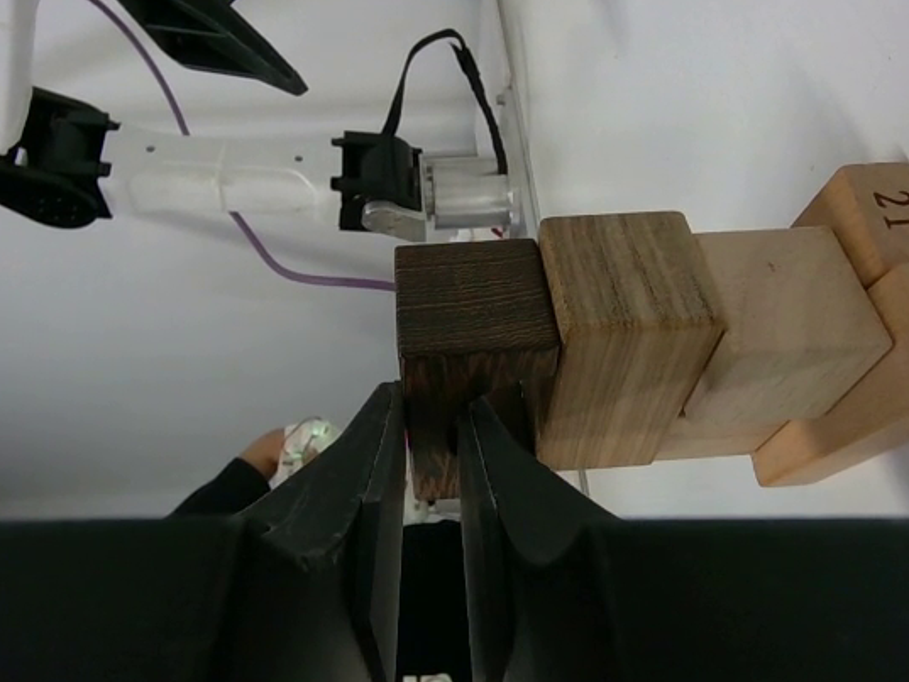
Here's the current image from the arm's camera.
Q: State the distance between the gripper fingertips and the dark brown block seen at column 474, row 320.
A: 3.4 centimeters
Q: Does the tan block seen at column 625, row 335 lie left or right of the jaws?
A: right
